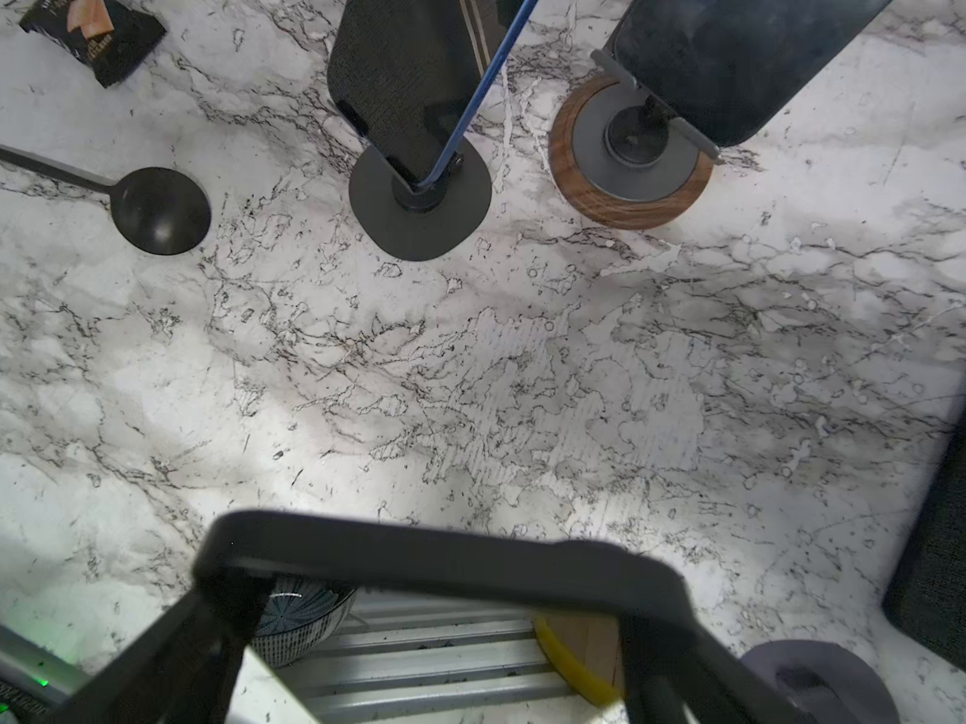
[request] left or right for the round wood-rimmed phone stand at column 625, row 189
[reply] right
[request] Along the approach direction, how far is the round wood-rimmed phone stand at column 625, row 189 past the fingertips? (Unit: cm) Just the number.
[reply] 18.8
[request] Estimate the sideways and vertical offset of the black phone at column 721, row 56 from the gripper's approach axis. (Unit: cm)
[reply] right by 11.4 and up by 11.4
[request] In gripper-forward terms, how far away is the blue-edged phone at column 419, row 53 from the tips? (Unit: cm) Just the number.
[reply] 12.9
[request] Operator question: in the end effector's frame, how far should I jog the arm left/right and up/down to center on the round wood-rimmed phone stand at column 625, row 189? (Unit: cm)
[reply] right by 11.0 and up by 6.2
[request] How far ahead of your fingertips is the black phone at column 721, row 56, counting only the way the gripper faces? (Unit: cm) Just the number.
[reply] 13.2
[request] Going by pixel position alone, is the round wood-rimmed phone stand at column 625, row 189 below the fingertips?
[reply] no
